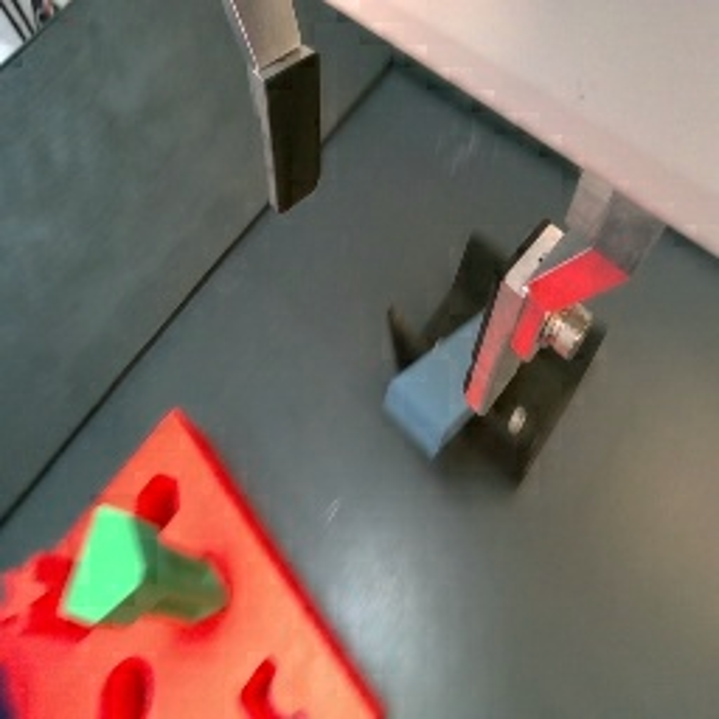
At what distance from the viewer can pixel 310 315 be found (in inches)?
16.65

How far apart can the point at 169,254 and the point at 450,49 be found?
0.42m

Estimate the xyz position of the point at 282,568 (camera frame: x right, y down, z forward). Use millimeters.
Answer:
(-49, 110, 313)

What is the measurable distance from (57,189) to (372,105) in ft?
1.08

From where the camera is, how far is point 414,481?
35.0 centimetres

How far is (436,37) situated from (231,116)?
424 millimetres

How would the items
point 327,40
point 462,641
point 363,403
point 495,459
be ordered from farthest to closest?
point 327,40 → point 363,403 → point 495,459 → point 462,641

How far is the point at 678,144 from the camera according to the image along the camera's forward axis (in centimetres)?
5.7

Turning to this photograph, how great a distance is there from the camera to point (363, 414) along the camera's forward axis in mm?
377

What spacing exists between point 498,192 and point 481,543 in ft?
0.83

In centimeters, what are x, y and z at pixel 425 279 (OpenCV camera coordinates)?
(6.9, -5.8, 41.1)

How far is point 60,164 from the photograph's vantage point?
39.7 centimetres

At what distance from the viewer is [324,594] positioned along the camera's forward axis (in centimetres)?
33.4

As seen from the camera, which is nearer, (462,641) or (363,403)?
(462,641)

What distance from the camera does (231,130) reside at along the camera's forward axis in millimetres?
451

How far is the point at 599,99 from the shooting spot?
62 mm

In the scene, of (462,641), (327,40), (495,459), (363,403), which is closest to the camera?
(462,641)

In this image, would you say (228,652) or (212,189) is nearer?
(228,652)

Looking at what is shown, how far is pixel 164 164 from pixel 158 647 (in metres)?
0.33

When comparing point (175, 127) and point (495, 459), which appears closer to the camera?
point (495, 459)

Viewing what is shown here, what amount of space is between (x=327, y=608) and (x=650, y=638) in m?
0.22

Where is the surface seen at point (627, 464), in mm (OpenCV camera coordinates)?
(204, 57, 322)

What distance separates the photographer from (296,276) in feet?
1.45
